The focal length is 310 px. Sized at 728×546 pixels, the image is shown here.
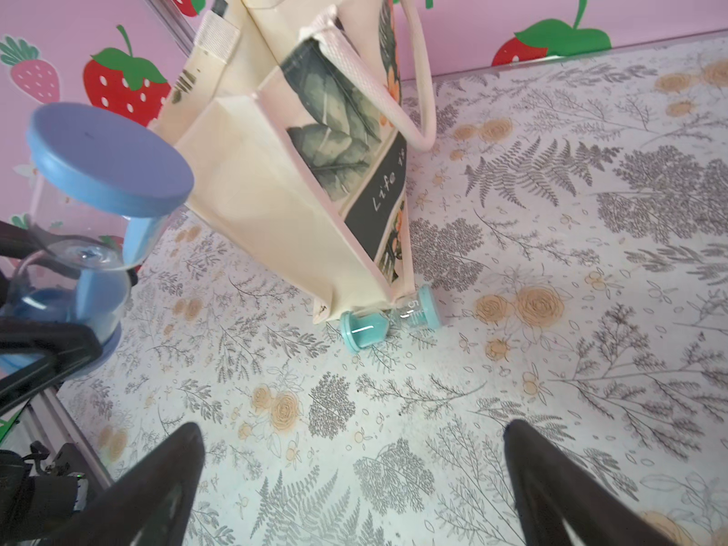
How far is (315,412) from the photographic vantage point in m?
0.339

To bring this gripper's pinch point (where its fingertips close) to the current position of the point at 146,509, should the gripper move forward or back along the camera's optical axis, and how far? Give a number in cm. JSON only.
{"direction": "back", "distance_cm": 2.6}

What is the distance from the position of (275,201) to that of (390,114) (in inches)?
4.35

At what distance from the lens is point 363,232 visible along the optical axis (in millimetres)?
285

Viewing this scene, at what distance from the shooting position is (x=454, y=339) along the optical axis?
0.316 m

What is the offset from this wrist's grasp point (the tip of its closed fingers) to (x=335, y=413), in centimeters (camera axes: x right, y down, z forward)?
(-2.8, 9.1, 23.4)

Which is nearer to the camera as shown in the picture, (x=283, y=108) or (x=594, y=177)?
(x=283, y=108)

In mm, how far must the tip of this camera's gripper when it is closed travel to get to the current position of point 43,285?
125

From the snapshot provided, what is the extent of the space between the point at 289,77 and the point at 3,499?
53.0 cm

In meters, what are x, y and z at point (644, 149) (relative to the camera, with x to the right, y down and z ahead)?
(0.288, -0.120, 0.326)

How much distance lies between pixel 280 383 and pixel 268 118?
29.2cm

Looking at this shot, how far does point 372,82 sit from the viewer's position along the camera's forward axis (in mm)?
208

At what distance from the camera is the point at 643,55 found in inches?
14.81

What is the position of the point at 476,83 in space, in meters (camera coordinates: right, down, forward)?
(0.171, -0.271, 0.472)

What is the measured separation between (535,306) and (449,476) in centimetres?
16.3

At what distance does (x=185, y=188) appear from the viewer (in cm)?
11.5

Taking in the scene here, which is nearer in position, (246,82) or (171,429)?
(246,82)

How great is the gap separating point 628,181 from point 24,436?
0.968 m

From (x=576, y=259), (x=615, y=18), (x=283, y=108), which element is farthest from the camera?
(x=615, y=18)

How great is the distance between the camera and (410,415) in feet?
0.986

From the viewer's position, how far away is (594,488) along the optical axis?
0.070m

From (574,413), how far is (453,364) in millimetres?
98

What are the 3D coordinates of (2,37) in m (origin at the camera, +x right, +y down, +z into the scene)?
(-0.597, -0.362, 0.469)

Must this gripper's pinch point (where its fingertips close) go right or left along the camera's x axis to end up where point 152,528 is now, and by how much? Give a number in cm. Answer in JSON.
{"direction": "left", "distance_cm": 5.1}

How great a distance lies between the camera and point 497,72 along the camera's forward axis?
18.47 inches

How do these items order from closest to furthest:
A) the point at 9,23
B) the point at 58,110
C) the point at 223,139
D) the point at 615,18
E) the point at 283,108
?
the point at 58,110 → the point at 283,108 → the point at 223,139 → the point at 615,18 → the point at 9,23

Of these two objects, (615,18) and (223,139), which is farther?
(615,18)
